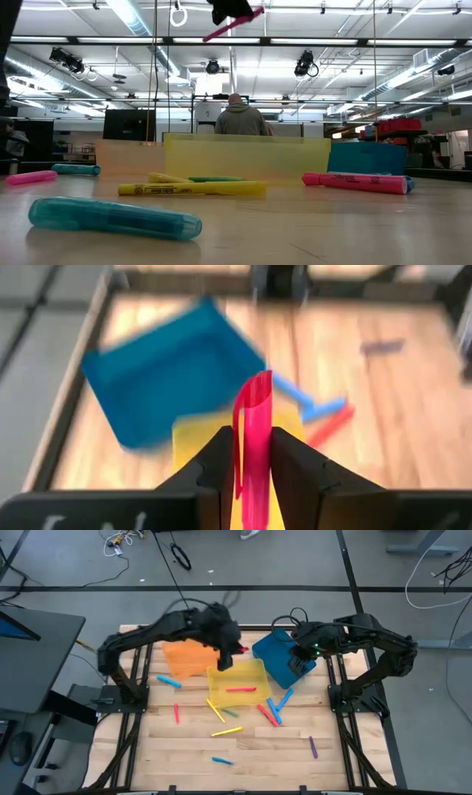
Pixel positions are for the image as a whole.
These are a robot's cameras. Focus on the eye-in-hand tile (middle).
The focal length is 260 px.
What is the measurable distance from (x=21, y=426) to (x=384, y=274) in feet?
5.548

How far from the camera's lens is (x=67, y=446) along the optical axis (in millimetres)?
421

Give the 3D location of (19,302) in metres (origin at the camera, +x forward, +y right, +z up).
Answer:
(1.713, -1.474, 0.651)

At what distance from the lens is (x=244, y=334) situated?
52.9cm

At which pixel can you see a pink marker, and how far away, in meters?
(254, 422), 0.099 meters

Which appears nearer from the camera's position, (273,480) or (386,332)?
(273,480)

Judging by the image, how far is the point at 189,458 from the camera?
40.9 cm

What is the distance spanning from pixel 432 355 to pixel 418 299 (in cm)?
14.9

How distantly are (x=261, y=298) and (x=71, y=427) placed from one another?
17.72 inches

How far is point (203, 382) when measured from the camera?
48.2 cm

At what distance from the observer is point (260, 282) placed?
554mm

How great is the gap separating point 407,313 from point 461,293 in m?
0.095

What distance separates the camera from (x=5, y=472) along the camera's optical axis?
122.1cm

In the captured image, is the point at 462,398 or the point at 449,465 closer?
the point at 449,465

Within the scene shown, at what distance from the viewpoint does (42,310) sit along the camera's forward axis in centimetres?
168.5

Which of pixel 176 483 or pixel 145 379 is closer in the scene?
pixel 176 483

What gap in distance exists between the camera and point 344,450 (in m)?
0.430

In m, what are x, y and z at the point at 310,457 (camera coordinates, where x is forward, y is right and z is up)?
(0.076, 0.022, -0.017)
